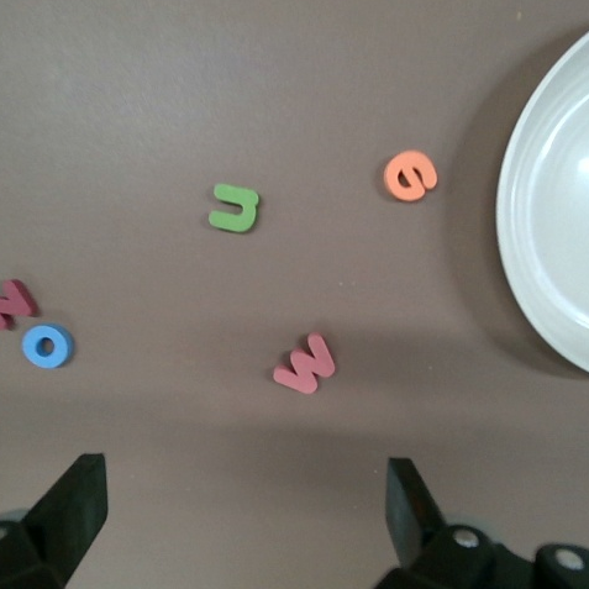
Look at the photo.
I need to point straight at the plate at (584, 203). How much left/right, how much up/down? No need to be exact. Answer in a sentence.
The offset is 18 centimetres to the right and 10 centimetres up.

